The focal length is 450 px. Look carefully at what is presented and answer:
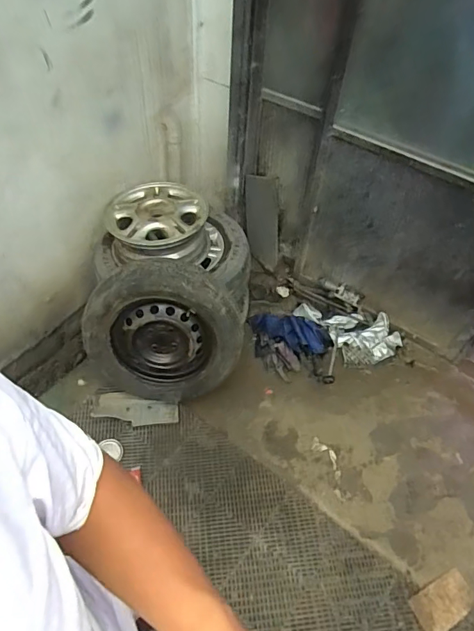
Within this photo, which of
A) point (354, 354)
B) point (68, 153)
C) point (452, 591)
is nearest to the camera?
point (452, 591)

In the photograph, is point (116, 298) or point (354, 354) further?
point (354, 354)

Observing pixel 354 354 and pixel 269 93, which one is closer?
pixel 269 93

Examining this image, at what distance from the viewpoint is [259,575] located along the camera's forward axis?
1.391 metres

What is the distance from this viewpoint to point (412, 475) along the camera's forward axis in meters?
1.616

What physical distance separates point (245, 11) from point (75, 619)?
5.374 ft

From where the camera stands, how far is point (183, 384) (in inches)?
64.40

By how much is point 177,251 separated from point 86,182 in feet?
1.464

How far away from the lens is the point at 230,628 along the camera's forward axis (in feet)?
1.169

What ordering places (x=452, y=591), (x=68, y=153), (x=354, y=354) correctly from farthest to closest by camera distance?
(x=354, y=354) → (x=68, y=153) → (x=452, y=591)

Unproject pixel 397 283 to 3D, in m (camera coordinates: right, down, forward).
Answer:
(0.673, -0.136, 1.889)

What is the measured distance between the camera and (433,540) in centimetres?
148.6

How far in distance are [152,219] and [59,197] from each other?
0.362 metres

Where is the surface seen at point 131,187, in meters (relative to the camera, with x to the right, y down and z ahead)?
(-0.409, -0.497, 1.751)

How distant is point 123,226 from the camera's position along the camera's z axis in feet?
5.318

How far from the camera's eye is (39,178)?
1594 millimetres

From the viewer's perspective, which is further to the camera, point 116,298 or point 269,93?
point 269,93

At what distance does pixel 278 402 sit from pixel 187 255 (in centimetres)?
67.5

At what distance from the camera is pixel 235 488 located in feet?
5.074

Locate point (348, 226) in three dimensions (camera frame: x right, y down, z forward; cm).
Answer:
(44.7, -35.5, 180.3)

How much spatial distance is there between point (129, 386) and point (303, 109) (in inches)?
47.89

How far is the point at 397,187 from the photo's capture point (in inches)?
62.59

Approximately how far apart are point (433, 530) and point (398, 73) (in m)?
1.507
